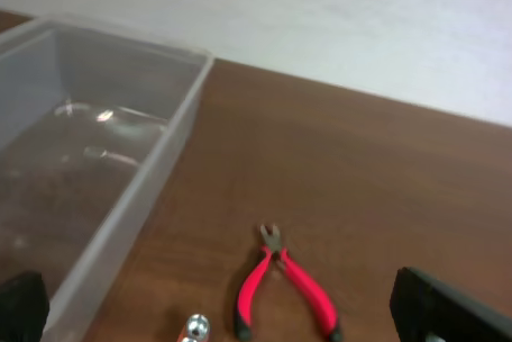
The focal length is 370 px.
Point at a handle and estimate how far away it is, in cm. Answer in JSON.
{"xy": [325, 309], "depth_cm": 27.7}
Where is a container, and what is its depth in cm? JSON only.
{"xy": [25, 137], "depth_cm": 37.9}
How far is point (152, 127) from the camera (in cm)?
43.5
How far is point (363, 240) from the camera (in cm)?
35.5
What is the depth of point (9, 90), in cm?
34.8
